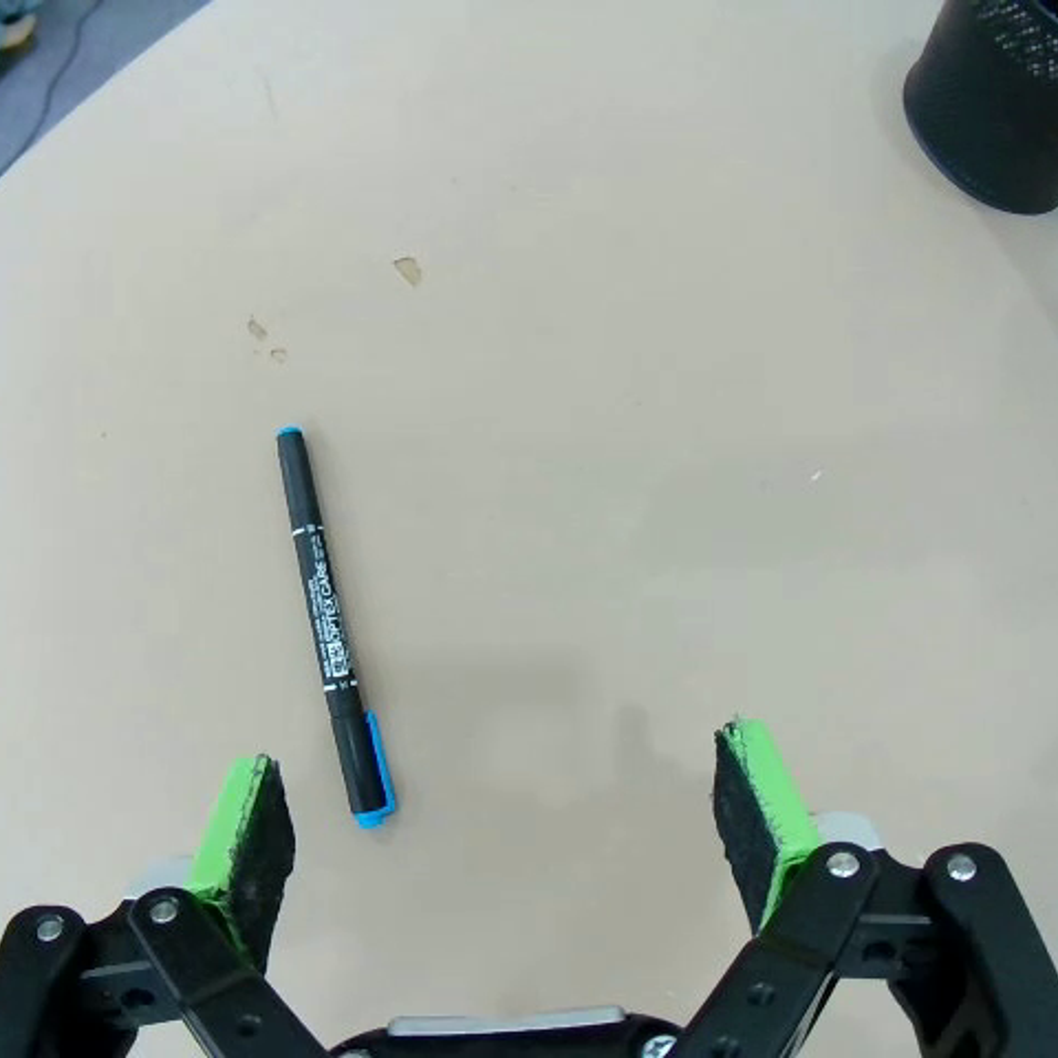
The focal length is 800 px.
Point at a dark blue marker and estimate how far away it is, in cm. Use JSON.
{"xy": [329, 624], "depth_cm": 24.8}
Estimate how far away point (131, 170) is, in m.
0.292
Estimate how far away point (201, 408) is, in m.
0.274
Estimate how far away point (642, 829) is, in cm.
23.5
